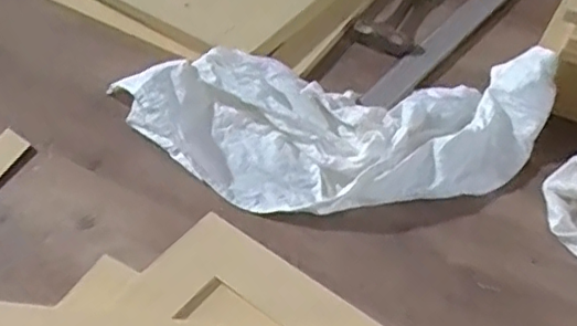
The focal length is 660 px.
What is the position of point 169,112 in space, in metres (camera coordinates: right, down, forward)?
(-0.128, -0.054, 0.701)

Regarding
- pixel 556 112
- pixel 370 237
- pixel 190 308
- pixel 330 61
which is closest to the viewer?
pixel 190 308

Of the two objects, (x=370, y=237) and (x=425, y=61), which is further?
(x=425, y=61)

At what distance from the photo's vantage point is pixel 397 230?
691 mm

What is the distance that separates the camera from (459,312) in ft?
2.07

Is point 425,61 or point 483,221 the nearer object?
point 483,221

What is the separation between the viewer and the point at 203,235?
567 millimetres

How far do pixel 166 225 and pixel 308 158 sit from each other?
0.557 feet

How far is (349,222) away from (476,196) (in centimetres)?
14.3

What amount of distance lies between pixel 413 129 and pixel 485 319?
0.679 feet

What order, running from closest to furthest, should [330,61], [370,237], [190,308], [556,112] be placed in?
[190,308], [370,237], [556,112], [330,61]

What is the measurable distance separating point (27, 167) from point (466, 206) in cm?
47.5

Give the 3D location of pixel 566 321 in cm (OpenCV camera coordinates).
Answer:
(25.8, 14.6, 61.6)

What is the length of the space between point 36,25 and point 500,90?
58.8 cm

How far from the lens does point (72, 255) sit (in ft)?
2.13

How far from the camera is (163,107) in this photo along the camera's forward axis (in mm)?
699

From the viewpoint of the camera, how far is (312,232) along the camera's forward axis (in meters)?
0.69

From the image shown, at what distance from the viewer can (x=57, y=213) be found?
2.204 feet

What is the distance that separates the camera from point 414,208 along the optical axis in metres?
0.70

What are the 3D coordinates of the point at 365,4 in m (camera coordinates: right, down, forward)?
(0.109, -0.223, 0.934)

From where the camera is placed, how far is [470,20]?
91.5 cm

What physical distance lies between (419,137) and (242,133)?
192mm
